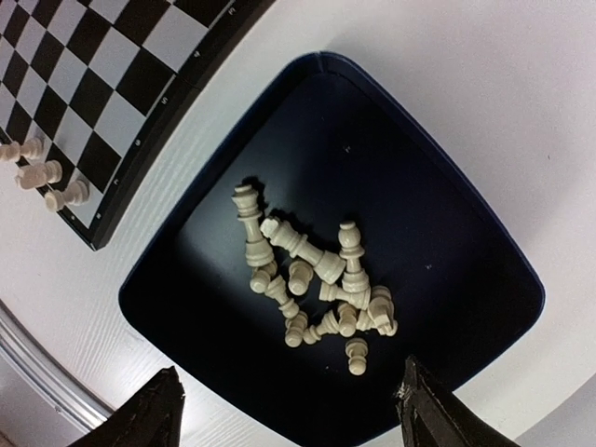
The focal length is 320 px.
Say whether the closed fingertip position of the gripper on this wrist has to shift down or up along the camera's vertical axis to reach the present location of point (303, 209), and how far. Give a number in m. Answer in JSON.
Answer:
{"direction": "up", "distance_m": 0.060}

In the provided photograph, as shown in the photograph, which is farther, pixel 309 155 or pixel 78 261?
pixel 78 261

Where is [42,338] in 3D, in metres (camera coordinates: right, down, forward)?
(-0.290, 0.134, 0.278)

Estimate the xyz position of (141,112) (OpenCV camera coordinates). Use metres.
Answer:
(-0.092, -0.068, 0.173)

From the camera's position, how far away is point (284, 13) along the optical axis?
0.525 feet

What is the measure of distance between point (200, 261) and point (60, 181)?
0.408ft

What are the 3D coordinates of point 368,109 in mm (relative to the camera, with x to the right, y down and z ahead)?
(43, -65, 170)

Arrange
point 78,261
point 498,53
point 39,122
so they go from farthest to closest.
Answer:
point 78,261, point 39,122, point 498,53

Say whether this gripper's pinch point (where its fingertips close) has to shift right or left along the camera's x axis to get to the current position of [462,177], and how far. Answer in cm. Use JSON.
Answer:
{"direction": "right", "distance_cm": 7.6}

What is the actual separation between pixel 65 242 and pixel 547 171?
0.37 metres

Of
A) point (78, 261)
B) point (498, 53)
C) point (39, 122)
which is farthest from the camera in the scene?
point (78, 261)

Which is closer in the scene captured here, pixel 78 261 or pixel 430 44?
pixel 430 44

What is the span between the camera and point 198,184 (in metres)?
0.15

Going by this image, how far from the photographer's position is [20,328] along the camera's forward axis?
0.914 feet

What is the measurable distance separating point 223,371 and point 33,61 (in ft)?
0.88

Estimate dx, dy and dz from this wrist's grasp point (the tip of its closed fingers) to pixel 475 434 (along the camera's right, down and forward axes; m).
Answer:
(0.043, -0.004, -0.040)

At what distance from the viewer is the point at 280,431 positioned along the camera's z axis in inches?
7.06

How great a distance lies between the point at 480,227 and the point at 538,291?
0.06 m

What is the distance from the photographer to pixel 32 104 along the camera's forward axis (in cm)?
17.9

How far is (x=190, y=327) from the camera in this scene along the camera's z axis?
7.67 inches

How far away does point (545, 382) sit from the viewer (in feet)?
0.69

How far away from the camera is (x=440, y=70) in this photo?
15.8 centimetres

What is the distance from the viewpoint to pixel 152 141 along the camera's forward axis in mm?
178

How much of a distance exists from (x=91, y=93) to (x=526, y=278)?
29.0 cm

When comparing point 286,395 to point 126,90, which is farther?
point 286,395

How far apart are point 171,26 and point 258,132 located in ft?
0.28

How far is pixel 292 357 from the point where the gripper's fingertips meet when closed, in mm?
140
